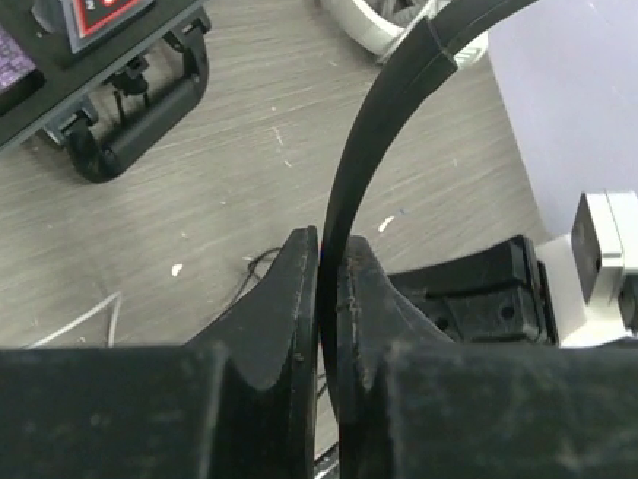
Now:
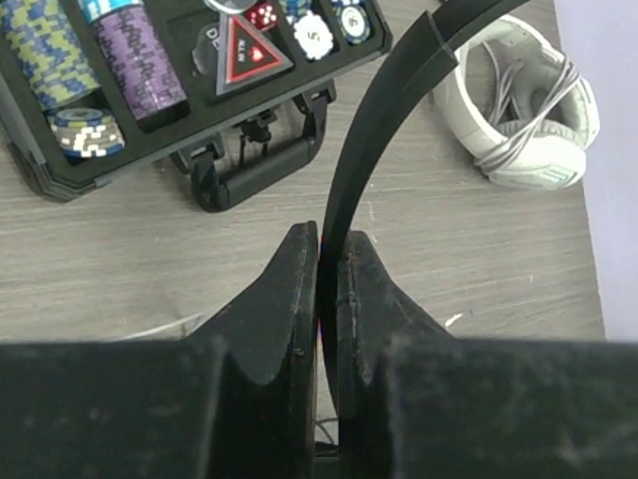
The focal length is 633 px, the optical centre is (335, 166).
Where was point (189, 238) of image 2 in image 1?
[85, 215]
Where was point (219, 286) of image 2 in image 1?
[133, 257]
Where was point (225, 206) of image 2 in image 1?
[117, 171]
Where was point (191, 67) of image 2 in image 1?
[35, 28]
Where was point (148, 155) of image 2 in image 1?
[7, 142]
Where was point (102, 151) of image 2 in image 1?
out of view
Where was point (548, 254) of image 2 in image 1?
[467, 135]
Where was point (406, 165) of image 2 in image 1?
[306, 79]
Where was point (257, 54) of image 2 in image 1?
out of view
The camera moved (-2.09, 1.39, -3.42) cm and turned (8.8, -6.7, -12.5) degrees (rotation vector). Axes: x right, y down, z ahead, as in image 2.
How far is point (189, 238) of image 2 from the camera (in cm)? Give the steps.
In image 1: (85, 215)
Lens distortion: small
With the camera's turn undone = (85, 215) rotated by (-8.8, 6.7, 12.5) degrees = (148, 263)
Disparity in x = 148 - 189 = -41 px
Pixels from centre = 148 - 335 = -187 px
Depth = (focal length · move right - pixels from centre · move ahead) / disparity = (633 · (-2.09) - (-187) · (-3.42)) / (-41) = (-1322.97 - 639.54) / (-41) = -1962.51 / (-41) = 47.9 cm
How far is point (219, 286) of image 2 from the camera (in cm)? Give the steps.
In image 1: (133, 257)
Lens distortion: small
With the camera's turn undone = (133, 257) rotated by (-8.8, 6.7, 12.5) degrees = (182, 315)
Disparity in x = 182 - 219 = -37 px
Pixels from centre = 182 - 335 = -153 px
Depth = (focal length · move right - pixels from centre · move ahead) / disparity = (633 · (-2.09) - (-153) · (-3.42)) / (-37) = (-1322.97 - 523.26) / (-37) = -1846.23 / (-37) = 49.9 cm
